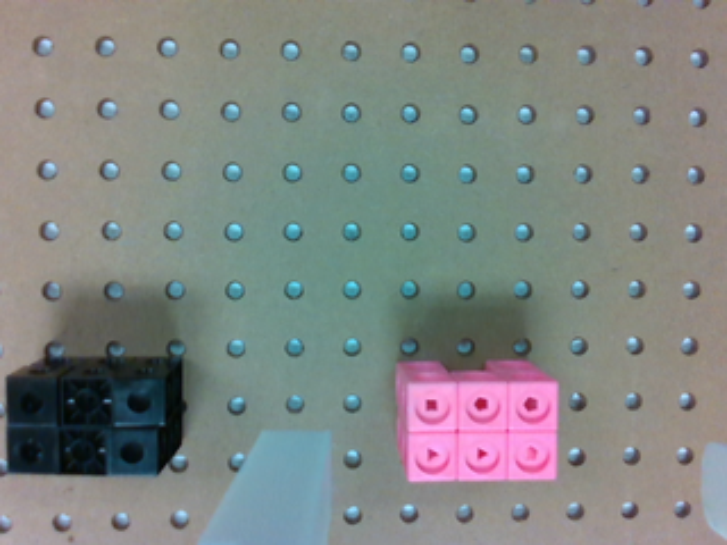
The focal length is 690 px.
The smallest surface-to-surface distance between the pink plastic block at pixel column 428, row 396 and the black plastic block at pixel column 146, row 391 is 3 inches.
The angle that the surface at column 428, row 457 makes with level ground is 3°.
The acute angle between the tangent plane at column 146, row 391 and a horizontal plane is 5°.
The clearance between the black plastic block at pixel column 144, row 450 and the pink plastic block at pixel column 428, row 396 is 4 inches.
